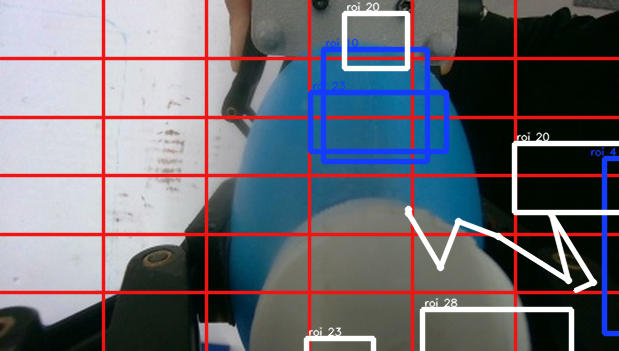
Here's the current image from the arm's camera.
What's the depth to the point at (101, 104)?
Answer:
Approx. 14.5 inches.
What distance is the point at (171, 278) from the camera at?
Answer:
Approx. 2.9 inches.
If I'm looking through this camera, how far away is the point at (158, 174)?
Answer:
Approx. 14.8 inches.
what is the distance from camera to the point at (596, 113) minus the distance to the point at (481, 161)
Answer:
Approx. -4.4 inches.
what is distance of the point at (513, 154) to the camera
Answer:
Approx. 16.0 inches.
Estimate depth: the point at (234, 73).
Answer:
Approx. 14.4 inches.
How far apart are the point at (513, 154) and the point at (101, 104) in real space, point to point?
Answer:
Approx. 20.1 inches.
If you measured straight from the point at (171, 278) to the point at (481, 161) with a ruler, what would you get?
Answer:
Approx. 18.2 inches.
